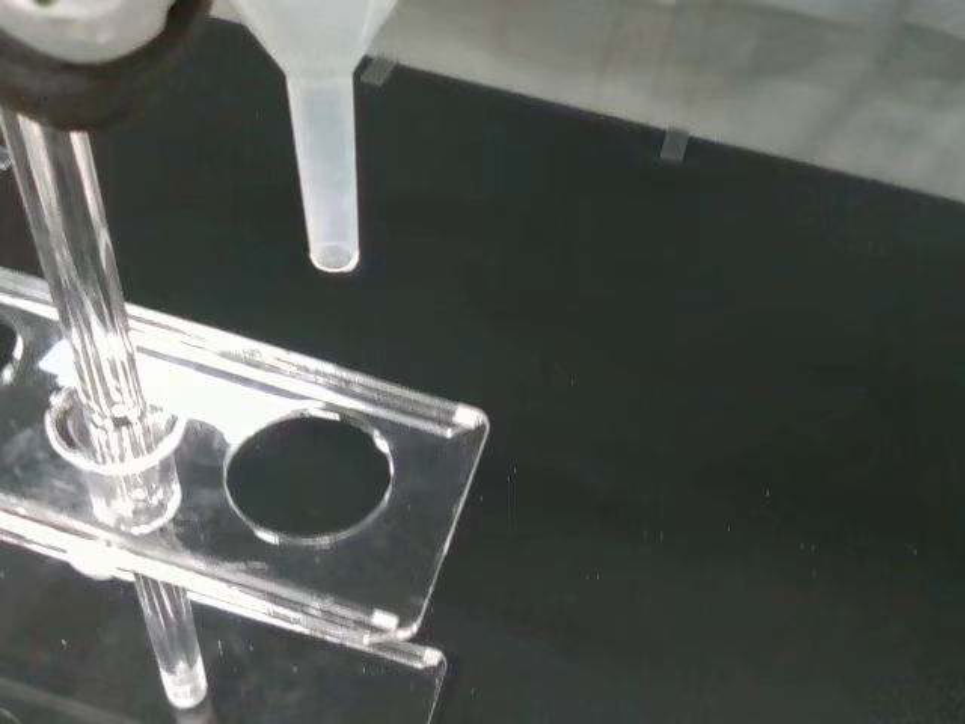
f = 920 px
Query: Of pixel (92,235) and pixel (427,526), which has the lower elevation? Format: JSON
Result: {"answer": "pixel (427,526)"}
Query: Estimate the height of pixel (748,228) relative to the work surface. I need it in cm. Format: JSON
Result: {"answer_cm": 0.0}
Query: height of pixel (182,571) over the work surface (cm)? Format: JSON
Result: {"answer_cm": 17.8}
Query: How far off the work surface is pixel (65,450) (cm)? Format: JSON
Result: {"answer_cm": 18.0}
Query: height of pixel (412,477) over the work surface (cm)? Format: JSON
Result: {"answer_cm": 18.2}
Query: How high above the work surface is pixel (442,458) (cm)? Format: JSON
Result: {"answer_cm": 18.1}
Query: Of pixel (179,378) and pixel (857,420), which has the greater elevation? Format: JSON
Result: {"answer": "pixel (179,378)"}
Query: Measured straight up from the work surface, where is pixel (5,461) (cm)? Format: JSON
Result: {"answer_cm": 17.9}
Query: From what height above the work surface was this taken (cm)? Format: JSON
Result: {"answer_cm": 38.5}
